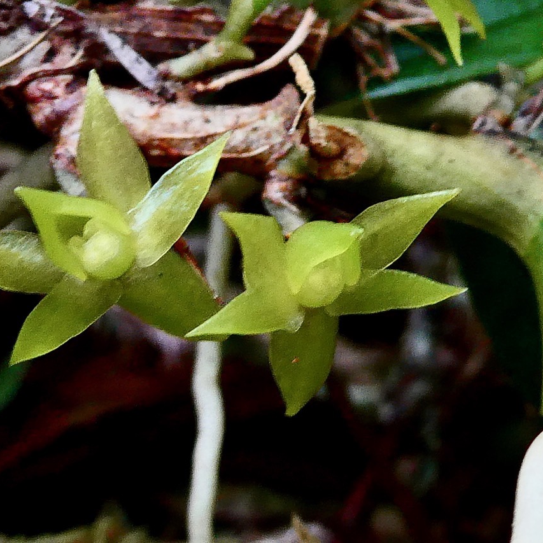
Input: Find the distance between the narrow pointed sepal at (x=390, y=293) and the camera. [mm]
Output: The depth of the narrow pointed sepal at (x=390, y=293) is 63 millimeters.
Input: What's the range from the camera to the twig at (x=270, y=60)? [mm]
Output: The z-distance from the camera to the twig at (x=270, y=60) is 74 millimeters.
